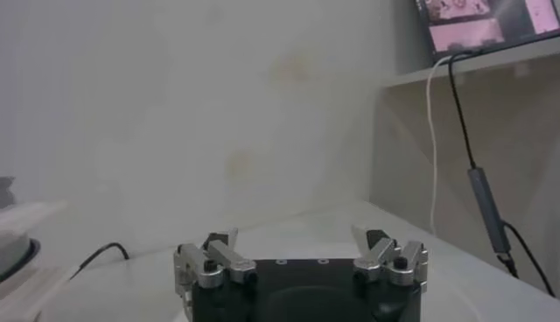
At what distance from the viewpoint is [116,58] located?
49.5cm

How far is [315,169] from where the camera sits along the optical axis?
611 millimetres

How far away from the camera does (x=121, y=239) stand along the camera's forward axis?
0.549m

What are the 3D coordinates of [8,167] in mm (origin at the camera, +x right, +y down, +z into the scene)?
(-479, 6, 502)

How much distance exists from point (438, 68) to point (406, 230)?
268 millimetres

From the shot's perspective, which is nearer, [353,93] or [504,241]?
[504,241]

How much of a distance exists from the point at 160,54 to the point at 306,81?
27.2cm

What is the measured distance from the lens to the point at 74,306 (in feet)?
1.416

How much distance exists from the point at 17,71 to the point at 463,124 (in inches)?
28.17

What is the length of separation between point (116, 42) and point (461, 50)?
0.662 m

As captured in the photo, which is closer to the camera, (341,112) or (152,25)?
(152,25)

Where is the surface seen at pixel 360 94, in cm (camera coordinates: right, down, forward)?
(15.9, -14.4, 60.2)

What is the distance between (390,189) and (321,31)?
368 mm

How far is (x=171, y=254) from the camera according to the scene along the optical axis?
1.790ft

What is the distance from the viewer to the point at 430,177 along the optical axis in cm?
66.1

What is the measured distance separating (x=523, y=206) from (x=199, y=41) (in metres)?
0.861

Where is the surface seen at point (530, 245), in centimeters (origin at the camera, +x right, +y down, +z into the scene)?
(65.7, 21.5, 76.4)

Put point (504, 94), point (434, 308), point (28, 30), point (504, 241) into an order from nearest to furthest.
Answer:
point (434, 308) < point (504, 241) < point (28, 30) < point (504, 94)

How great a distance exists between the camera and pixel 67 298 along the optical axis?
457mm

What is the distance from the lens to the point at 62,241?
52.7cm

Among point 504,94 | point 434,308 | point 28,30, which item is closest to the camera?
point 434,308

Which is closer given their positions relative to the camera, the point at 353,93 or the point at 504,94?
the point at 353,93

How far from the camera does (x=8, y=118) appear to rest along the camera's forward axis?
19.20 inches
